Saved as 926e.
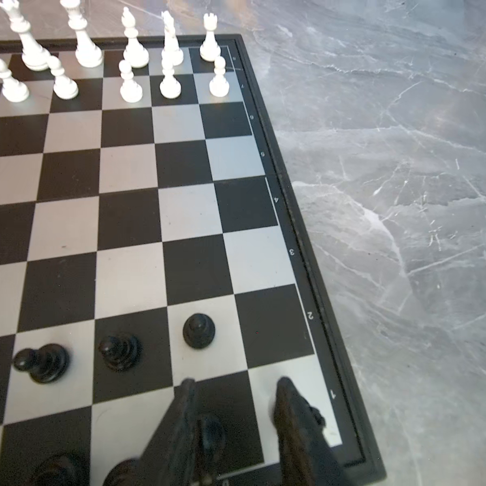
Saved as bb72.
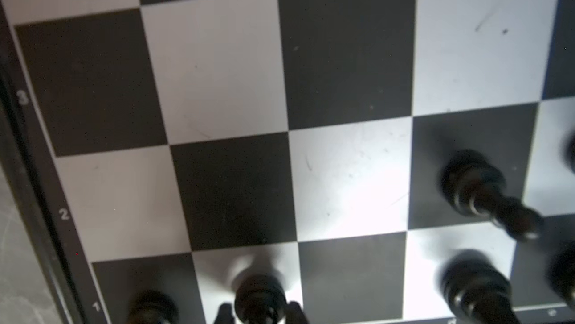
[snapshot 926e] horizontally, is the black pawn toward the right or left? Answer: Left.
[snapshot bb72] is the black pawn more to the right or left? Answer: Right.
